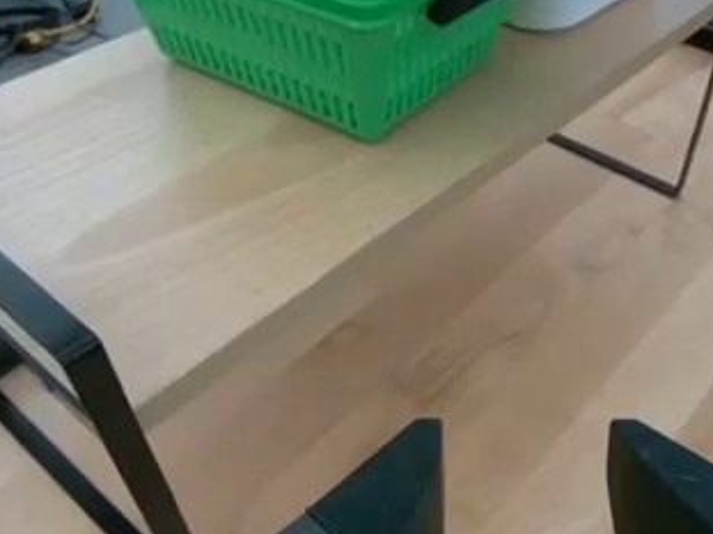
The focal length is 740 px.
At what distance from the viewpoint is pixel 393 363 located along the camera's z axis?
0.414m

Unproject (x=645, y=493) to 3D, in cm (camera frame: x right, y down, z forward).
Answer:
(3.4, 2.7, 8.2)

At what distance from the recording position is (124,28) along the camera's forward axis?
2670 millimetres

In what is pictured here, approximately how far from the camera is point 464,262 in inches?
18.62

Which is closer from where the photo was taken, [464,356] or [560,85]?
[560,85]

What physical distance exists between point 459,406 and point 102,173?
20.6cm

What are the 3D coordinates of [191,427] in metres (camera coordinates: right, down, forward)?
(-0.084, 0.083, 0.391)

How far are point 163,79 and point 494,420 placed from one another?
22.7 centimetres

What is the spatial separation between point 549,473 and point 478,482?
1.42 inches

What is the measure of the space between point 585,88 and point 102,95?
21.1 cm

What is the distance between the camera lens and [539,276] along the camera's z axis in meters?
0.459

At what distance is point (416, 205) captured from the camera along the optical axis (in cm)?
27.4

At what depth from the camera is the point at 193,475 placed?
0.369 metres

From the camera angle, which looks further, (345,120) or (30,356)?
(345,120)

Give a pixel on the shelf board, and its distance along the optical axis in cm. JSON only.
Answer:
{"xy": [225, 177], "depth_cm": 29.3}

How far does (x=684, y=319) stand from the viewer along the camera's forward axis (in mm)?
422

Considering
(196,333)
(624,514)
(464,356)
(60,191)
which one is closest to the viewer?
(624,514)

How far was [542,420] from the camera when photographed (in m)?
0.377
